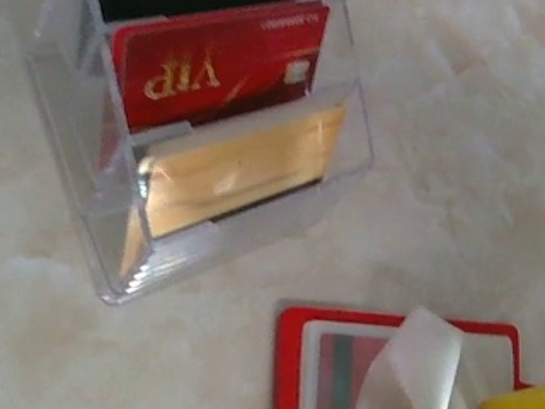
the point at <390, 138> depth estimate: 34 centimetres
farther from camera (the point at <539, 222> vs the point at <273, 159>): The point at <539, 222>
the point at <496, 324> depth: 36 centimetres
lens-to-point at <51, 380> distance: 23 centimetres
